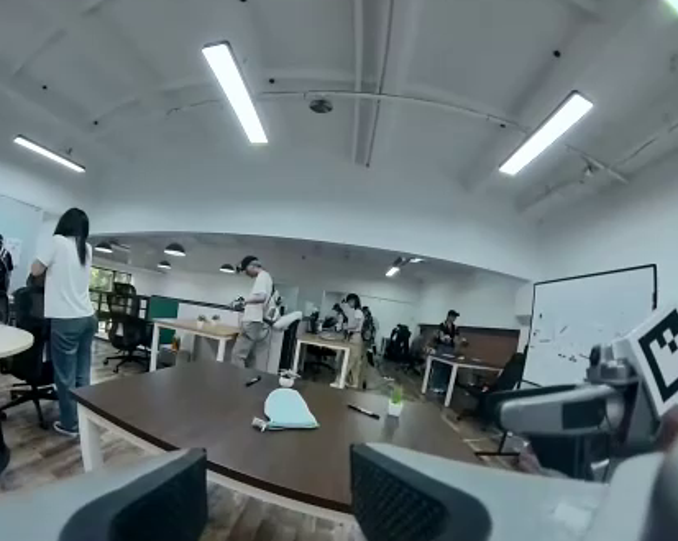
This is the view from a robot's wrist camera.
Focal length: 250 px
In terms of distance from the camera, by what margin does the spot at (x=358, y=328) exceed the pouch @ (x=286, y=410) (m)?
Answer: 2.97
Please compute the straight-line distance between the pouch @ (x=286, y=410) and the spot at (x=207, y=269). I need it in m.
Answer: 4.93
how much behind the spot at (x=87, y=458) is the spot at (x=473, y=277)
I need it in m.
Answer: 4.40
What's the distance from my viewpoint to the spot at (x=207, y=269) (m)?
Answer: 4.82
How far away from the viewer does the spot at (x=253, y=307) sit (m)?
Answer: 2.40
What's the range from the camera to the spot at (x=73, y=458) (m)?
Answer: 0.62
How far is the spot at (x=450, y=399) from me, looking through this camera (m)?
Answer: 3.67
